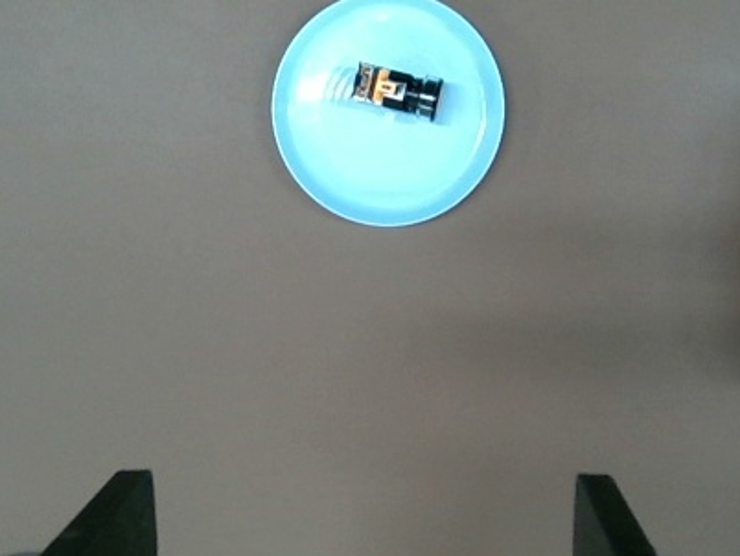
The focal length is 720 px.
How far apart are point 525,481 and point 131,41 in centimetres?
50.3

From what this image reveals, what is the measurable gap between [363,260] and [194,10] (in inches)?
9.66

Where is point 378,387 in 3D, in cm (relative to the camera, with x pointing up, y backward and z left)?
(-9.5, -62.7, -0.8)

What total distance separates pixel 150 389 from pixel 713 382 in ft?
1.61

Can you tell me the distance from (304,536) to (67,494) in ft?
0.71

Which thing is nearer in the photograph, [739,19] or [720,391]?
[739,19]

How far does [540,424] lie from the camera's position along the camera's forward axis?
62.7 centimetres

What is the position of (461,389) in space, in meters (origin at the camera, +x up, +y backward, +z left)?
(-0.097, -0.624, -0.080)

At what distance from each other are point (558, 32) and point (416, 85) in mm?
128

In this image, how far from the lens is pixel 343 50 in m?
0.57

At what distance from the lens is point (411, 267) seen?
1.986 feet

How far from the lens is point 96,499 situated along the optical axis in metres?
0.14

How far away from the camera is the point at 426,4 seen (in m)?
0.55

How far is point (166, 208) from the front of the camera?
23.82 inches

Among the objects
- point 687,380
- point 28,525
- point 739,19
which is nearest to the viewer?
point 739,19

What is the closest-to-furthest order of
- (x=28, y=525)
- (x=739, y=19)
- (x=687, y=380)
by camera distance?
1. (x=739, y=19)
2. (x=687, y=380)
3. (x=28, y=525)

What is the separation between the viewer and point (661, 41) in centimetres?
55.9

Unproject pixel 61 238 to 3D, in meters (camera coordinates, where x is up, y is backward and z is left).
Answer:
(0.034, -0.614, 0.260)

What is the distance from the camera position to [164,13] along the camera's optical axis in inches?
22.60

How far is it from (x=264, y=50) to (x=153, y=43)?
0.09m

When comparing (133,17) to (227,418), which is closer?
(133,17)

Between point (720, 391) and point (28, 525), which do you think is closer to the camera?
point (720, 391)

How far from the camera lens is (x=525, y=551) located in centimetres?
65.1
